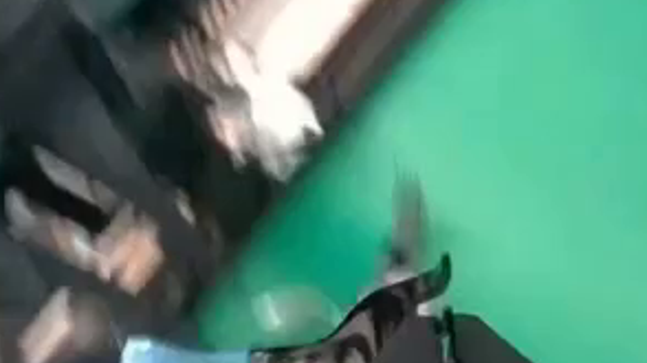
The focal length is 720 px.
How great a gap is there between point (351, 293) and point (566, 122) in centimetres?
16.9

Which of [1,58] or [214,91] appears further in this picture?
[214,91]

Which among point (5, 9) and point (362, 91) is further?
point (362, 91)

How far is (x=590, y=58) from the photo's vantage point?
0.428m

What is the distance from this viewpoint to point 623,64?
0.410 metres

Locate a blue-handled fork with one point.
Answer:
[269,359]

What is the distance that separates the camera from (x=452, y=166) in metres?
0.458

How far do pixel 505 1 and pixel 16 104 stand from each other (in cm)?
39.0

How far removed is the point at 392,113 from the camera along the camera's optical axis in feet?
1.723

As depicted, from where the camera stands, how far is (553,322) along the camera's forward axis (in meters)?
0.352

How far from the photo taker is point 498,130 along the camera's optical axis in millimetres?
449

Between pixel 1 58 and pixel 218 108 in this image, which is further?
pixel 218 108

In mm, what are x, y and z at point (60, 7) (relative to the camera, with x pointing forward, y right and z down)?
(202, -71, -47)

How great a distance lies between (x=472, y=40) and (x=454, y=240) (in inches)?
6.48

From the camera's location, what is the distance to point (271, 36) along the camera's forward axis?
63.7cm

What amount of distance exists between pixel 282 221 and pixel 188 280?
0.274ft

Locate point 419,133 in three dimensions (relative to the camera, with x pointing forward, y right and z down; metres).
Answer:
(0.496, 0.067, -0.033)

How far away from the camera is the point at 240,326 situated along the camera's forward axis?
0.504 m
